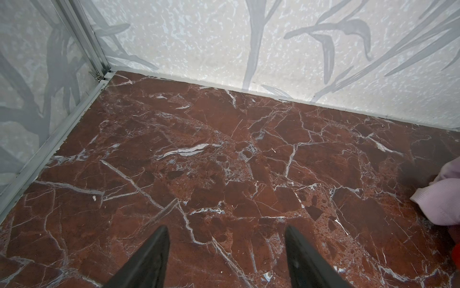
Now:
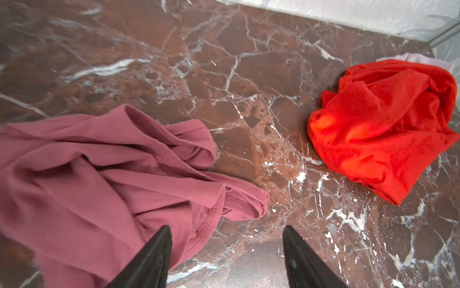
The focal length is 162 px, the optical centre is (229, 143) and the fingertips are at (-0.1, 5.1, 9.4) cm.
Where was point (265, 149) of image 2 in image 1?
[332, 248]
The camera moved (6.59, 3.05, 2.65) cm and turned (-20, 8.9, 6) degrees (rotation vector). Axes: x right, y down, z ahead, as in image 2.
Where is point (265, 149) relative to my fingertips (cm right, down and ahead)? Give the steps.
Same point in image 1: (332, 248)
Lens distortion: small
Without the rotation = (332, 248) rotated by (20, -8.9, -6) degrees = (295, 168)
Shift in x = 295 - 265 = 30 px
Pixels from centre = 295 - 229 = 66 px
Depth = (focal length * move right - pixels from centre * move ahead) / shift = (162 * 6.59 - 66 * 2.65) / 30 = (1067.58 - 174.9) / 30 = 892.68 / 30 = 29.8 cm
Right of the camera = (x - centre x) * depth / focal length = (265 - 229) * 29.8 / 162 = 6.6 cm
Down from the camera = (y - centre y) * depth / focal length = (149 - 143) * 29.8 / 162 = 1.1 cm
Offset = (right, down, depth) - fingertips = (6.6, 1.1, 29.8) - (-0.1, 5.1, 9.4) = (6.7, -4.0, 20.4) cm
Would the fingertips close on that exact spot? no
